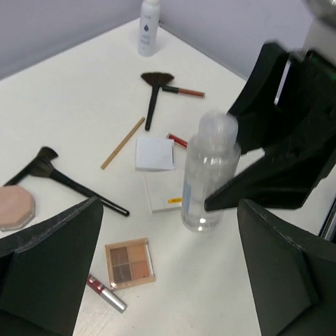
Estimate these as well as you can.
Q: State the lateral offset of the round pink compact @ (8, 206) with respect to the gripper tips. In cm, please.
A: 25.1 centimetres to the left to line up with the round pink compact @ (8, 206).
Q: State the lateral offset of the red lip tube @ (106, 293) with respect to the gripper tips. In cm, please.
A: 9.9 centimetres to the left to line up with the red lip tube @ (106, 293).
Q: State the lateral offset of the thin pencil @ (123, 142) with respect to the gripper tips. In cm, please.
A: 10.8 centimetres to the left to line up with the thin pencil @ (123, 142).
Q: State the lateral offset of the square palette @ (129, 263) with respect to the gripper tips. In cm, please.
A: 7.3 centimetres to the left to line up with the square palette @ (129, 263).
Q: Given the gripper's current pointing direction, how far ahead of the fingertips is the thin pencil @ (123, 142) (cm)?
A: Around 30.6 centimetres forward.
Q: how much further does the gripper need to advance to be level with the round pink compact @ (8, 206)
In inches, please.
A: 5.2 inches forward.
